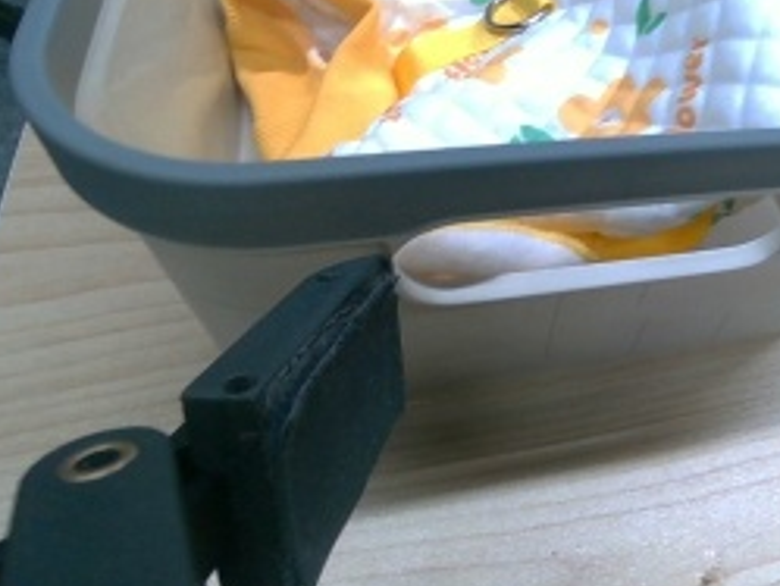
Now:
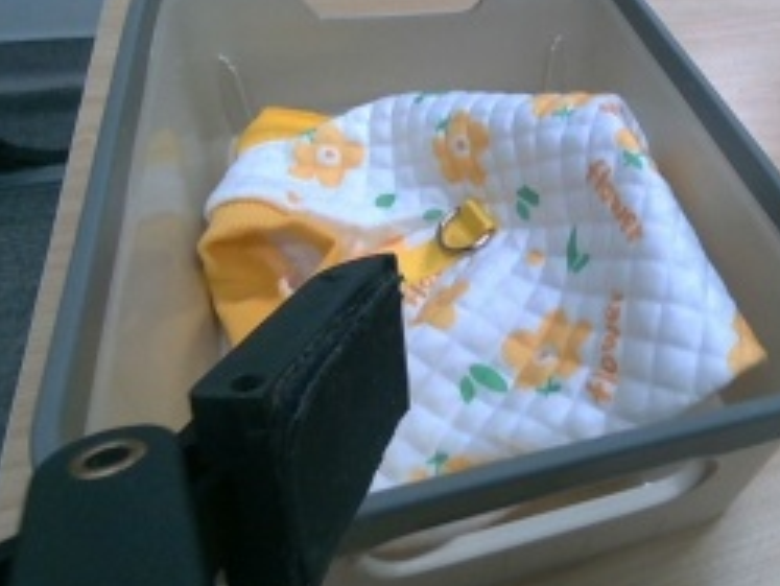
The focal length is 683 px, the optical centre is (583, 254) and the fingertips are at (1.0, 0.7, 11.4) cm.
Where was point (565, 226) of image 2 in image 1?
out of view
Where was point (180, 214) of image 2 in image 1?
out of view
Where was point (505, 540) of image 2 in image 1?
[559, 284]
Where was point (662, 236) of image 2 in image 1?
out of view
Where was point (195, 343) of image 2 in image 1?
[214, 106]
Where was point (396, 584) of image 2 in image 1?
[436, 317]
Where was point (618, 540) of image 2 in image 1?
[675, 337]
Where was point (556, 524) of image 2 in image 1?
[618, 275]
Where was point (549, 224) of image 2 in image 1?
out of view
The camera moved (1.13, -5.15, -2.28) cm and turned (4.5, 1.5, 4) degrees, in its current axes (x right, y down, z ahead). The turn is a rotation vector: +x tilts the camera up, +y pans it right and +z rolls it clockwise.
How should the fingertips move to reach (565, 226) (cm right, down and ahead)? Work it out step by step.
Match in image 1: out of view, so can't triangulate
Depth by eye ≈ 21.8 cm
Right of the camera = (x - centre x) * depth / focal length = (565 - 583) * 21.8 / 683 = -0.6 cm
Down from the camera = (y - centre y) * depth / focal length = (226 - 254) * 21.8 / 683 = -0.9 cm
From the fingertips = (right, down, depth) - fingertips = (-0.6, -0.9, 21.8) - (1.0, 0.7, 11.4) = (-1.6, -1.6, 10.4) cm
Between the fingers? no
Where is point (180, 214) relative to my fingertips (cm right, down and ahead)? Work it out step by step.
Match in image 1: out of view, so can't triangulate
Depth by eye ≈ 23.1 cm
Right of the camera ≈ -13.8 cm
Down from the camera ≈ -1.4 cm
From the fingertips = (right, down, depth) - fingertips = (-13.8, -1.4, 23.1) - (1.0, 0.7, 11.4) = (-14.8, -2.1, 11.7) cm
Between the fingers? no
